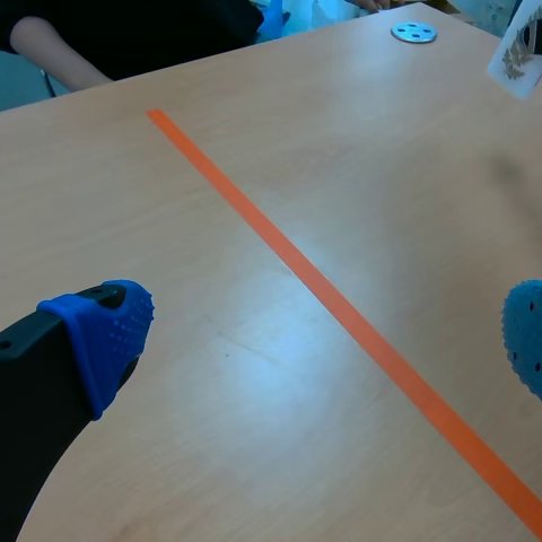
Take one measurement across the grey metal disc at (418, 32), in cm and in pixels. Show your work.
Real span ≈ 7.7 cm
Edge pixels: (391, 32), (436, 32)
Span in the image = 436 - 391 = 45 px
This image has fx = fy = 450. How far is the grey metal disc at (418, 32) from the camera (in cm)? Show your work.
Depth = focal length * real span / span in the image = 450 * 7.7 / 45 = 77.0 cm
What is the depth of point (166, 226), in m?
0.424
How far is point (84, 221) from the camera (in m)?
0.422
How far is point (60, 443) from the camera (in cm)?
8.4
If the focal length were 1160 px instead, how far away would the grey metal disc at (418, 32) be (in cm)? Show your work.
Depth = focal length * real span / span in the image = 1160 * 7.7 / 45 = 198.5 cm
